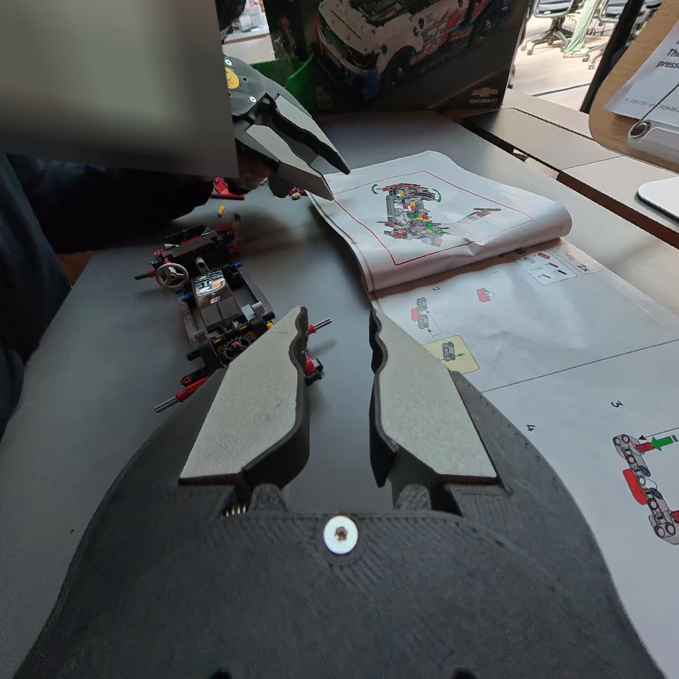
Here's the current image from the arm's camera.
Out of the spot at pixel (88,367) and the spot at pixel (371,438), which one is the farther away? The spot at pixel (88,367)
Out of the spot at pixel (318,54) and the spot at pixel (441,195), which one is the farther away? The spot at pixel (318,54)
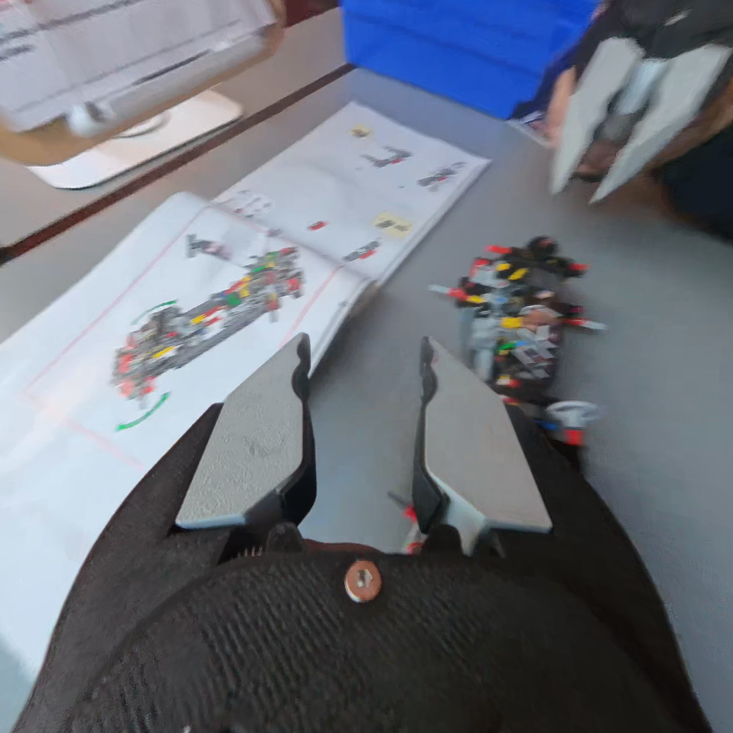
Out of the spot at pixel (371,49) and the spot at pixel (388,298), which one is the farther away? The spot at pixel (371,49)
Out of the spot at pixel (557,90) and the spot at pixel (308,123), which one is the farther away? The spot at pixel (308,123)
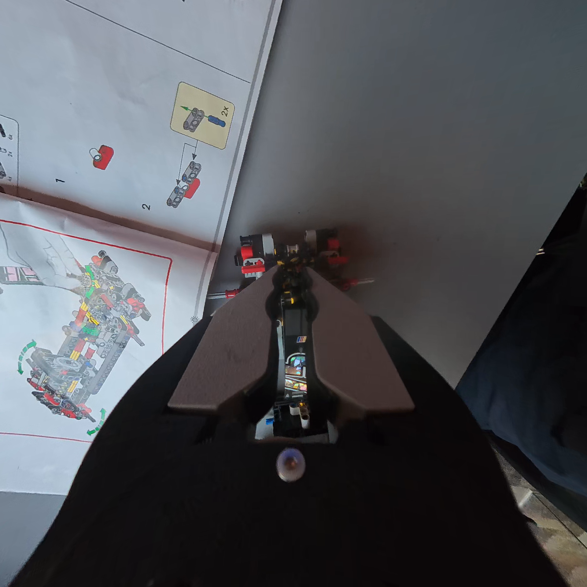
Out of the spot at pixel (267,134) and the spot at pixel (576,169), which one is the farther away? The spot at pixel (576,169)
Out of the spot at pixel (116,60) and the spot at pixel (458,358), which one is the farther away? The spot at pixel (458,358)
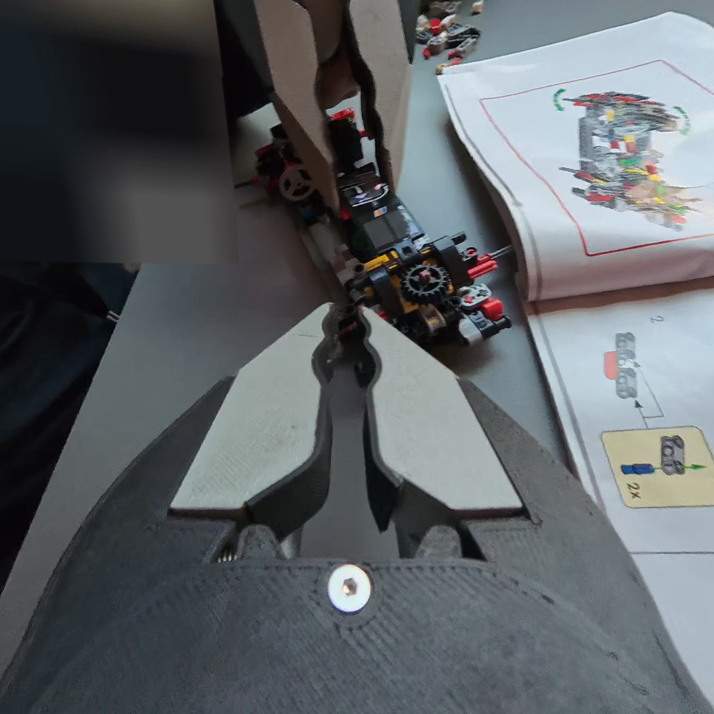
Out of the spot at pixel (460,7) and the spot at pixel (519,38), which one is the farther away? The spot at pixel (460,7)
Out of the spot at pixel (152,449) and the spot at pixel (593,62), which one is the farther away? The spot at pixel (593,62)
